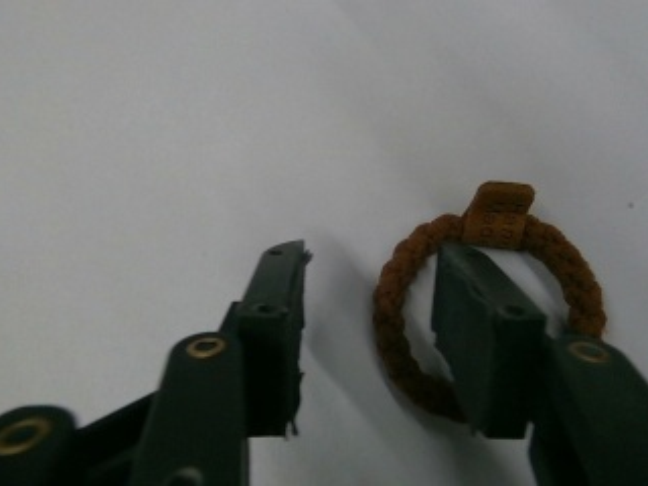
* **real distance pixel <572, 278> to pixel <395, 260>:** 42 mm
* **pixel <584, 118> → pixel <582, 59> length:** 18 mm
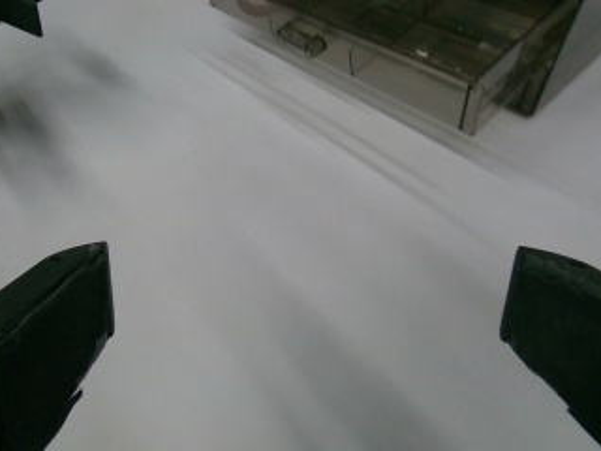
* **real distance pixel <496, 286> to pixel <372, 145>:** 107 mm
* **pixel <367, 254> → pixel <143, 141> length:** 183 mm
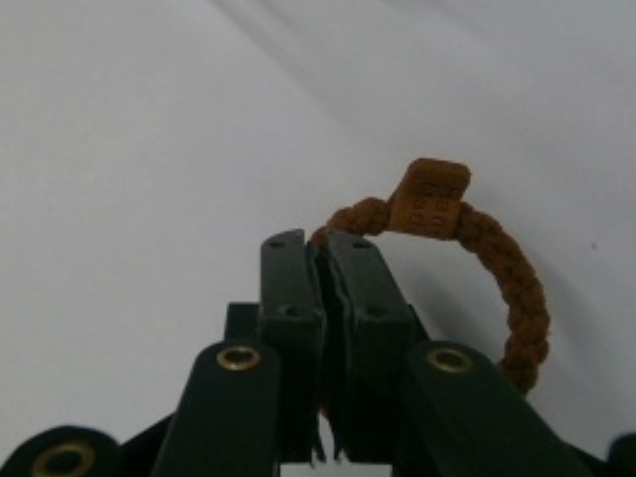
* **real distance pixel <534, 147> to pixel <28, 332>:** 161 mm
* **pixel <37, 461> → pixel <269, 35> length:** 157 mm
